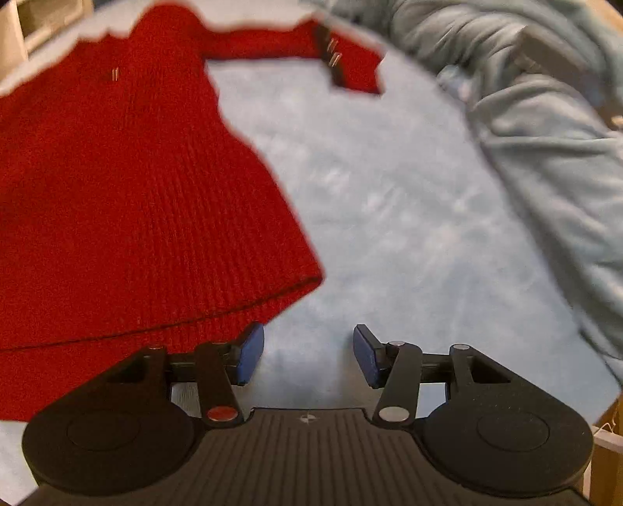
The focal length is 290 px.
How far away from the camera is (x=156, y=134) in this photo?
22.0 cm

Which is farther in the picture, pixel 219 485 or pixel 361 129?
pixel 361 129

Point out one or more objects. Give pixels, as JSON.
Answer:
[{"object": "sweater", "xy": [127, 202]}]

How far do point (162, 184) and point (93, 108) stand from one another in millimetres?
160

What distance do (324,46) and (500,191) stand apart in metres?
0.301

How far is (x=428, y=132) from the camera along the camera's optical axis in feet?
0.967

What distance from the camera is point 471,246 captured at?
22.1cm

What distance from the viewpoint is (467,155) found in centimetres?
28.6

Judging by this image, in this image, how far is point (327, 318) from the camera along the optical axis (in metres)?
0.177

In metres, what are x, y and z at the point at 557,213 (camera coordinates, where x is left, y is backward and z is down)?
(-0.243, -0.207, -0.048)

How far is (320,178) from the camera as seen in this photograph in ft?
0.756

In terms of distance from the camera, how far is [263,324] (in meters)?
0.165

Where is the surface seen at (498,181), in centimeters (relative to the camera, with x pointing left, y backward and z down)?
(-21.6, -27.5, -9.3)

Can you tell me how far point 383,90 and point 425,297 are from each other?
0.289 meters

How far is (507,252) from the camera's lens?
22.5 centimetres

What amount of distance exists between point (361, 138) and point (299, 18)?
481 millimetres

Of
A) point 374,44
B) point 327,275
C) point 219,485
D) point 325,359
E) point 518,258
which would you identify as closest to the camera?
point 219,485

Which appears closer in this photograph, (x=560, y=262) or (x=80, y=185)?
(x=80, y=185)
